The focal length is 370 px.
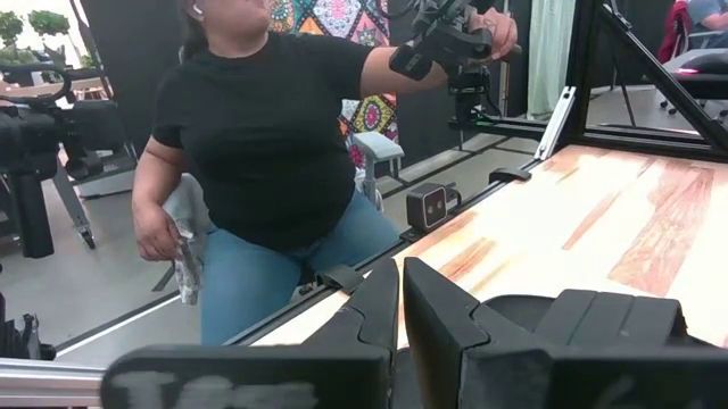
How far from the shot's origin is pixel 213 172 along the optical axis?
600 millimetres

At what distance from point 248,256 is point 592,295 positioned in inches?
20.54

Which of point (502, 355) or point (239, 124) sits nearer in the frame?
point (502, 355)

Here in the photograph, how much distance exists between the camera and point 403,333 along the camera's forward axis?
300mm

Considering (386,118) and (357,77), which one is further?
(386,118)

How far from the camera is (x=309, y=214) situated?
25.85 inches

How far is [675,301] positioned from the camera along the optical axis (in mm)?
235

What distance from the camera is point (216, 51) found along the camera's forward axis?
57.7 cm

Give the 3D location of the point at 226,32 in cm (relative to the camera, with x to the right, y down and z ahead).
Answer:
(-20.9, -26.3, 55.4)

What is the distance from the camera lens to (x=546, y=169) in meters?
0.598

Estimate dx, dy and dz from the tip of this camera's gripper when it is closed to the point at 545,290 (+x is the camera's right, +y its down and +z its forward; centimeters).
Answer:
(15.6, 5.9, 23.1)

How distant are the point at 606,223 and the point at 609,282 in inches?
4.83

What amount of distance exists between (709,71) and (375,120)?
1.820 metres

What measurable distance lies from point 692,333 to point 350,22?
7.290 feet

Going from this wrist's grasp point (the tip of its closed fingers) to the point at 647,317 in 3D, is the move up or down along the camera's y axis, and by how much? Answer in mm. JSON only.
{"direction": "down", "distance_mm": 50}

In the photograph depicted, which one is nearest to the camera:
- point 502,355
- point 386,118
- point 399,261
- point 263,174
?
point 502,355

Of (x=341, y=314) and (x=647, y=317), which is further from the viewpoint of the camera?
(x=647, y=317)

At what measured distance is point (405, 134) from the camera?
2.733m

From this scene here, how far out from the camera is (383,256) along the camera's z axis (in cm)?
41.5

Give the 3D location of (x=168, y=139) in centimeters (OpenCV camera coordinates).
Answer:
(-32.3, -11.1, 60.4)

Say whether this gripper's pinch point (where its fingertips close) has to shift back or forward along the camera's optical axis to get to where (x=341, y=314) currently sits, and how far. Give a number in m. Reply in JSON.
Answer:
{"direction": "back", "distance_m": 0.040}

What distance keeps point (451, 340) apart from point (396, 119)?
2636mm

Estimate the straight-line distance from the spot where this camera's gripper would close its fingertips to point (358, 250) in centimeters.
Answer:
57.0

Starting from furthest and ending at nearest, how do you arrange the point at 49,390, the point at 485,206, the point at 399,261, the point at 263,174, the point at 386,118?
the point at 386,118, the point at 263,174, the point at 485,206, the point at 399,261, the point at 49,390

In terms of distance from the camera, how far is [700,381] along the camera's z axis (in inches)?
1.43

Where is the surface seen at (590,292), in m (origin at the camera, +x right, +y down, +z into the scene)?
(0.162, 0.062, 0.263)

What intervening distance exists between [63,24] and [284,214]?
91.33 inches
